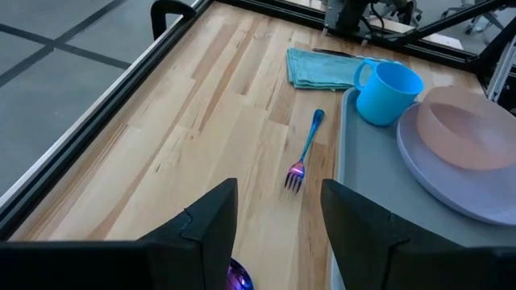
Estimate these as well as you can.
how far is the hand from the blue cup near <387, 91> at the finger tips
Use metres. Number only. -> 0.394
